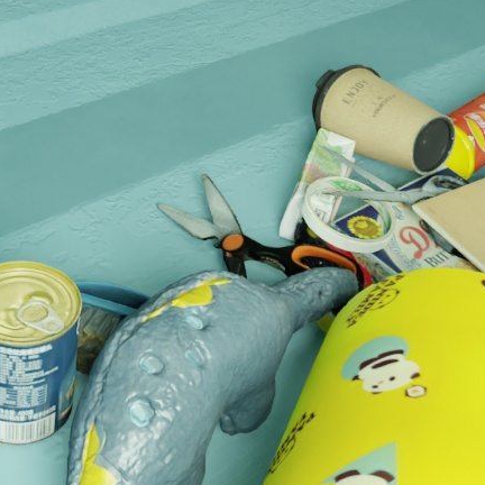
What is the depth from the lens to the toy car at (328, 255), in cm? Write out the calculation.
Edge pixels: (301, 219), (363, 289)
Physical span across the view ≈ 8.2 cm
Span in pixels = sqrt((363 - 301)^2 + (289 - 219)^2) = 94 px
Focal length ≈ 1030 px
Depth = focal length * physical span / span in pixels = 1030 * 8.2 / 94 = 89.9 cm
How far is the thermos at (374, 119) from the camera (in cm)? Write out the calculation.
Edge pixels: (318, 81), (445, 161)
Physical span across the view ≈ 15.1 cm
Span in pixels = sqrt((445 - 318)^2 + (161 - 81)^2) = 150 px
Depth = focal length * physical span / span in pixels = 1030 * 15.1 / 150 = 103.7 cm
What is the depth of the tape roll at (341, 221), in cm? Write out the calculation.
Edge pixels: (300, 215), (391, 215)
Physical span across the view ≈ 8.0 cm
Span in pixels = 391 - 300 = 91 px
Depth = focal length * physical span / span in pixels = 1030 * 8.0 / 91 = 90.5 cm
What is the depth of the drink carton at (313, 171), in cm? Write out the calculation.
Edge pixels: (335, 133), (291, 240)
Physical span across the view ≈ 11.1 cm
Span in pixels = sqrt((335 - 291)^2 + (240 - 133)^2) = 116 px
Depth = focal length * physical span / span in pixels = 1030 * 11.1 / 116 = 98.6 cm
